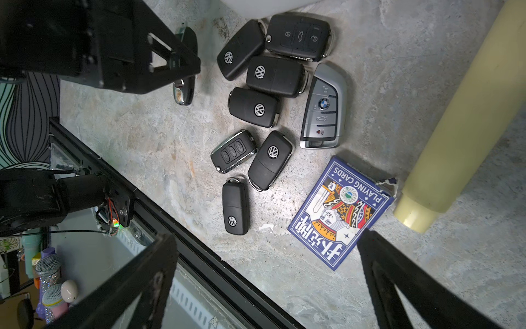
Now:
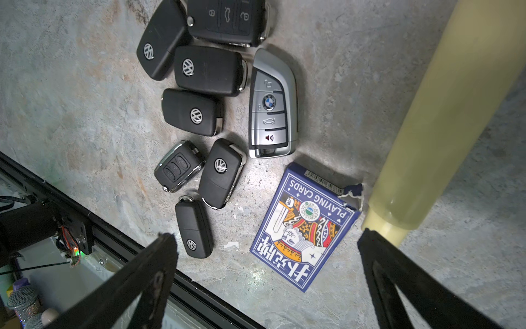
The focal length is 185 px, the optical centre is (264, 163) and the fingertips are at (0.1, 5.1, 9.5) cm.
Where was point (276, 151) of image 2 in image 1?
[324, 144]
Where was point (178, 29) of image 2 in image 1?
[256, 43]
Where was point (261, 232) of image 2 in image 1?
[301, 212]
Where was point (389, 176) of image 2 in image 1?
[420, 170]
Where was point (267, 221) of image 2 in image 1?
[308, 202]
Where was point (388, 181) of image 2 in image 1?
[419, 174]
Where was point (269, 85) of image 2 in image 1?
[326, 91]
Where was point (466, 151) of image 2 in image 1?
[485, 153]
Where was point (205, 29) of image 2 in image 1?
[279, 45]
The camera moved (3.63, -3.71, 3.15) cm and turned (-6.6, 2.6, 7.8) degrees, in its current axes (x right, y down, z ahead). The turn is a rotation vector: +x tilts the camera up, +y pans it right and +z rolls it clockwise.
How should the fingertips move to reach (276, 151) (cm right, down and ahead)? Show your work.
Same point in image 1: (324, 144)
Lens distortion: small
Corrected for the turn = (324, 144) rotated by (6.6, -2.6, -7.8) degrees = (311, 115)
Parallax in y = 115 − 151 = -36 px
Pixels from centre = 115 − 163 = -48 px
Depth = (focal length × move down − pixels from centre × move ahead) ÷ parallax = (185 × (-3.71) − (-48) × 3.15) ÷ (-36) = (-686.35 − (-151.2)) ÷ (-36) = -535.15 ÷ (-36) = 14.9 cm
Right of the camera = (x − centre x) × depth ÷ focal length = (276 − 264) × 14.9 ÷ 185 = 1.0 cm
Down from the camera = (y − centre y) × depth ÷ focal length = (151 − 163) × 14.9 ÷ 185 = -1.0 cm
Offset = (right, down, depth) − fingertips = (1.0, -1.0, 14.9) − (0.1, 5.1, 9.5) = (0.9, -6.1, 5.4) cm
If I closed now, would that point be between the fingertips? no
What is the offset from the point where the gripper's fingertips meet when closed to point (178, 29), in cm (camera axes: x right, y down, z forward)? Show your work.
Same point in image 1: (256, 43)
Lens distortion: small
Corrected for the turn = (256, 43) rotated by (6.6, -2.6, -7.8) degrees = (227, 13)
Parallax in x = 227 − 178 = 49 px
Pixels from centre = 227 − 264 = -37 px
Depth = (focal length × move right − pixels from centre × move ahead) ÷ parallax = (185 × 3.63 − (-37) × 3.15) ÷ 49 = (671.55 − (-116.55)) ÷ 49 = 788.1 ÷ 49 = 16.1 cm
Right of the camera ≈ -7.5 cm
Down from the camera ≈ -10.8 cm
Offset = (right, down, depth) − fingertips = (-7.5, -10.8, 16.1) − (0.1, 5.1, 9.5) = (-7.6, -15.9, 6.6) cm
If I closed now, would that point be between the fingertips? no
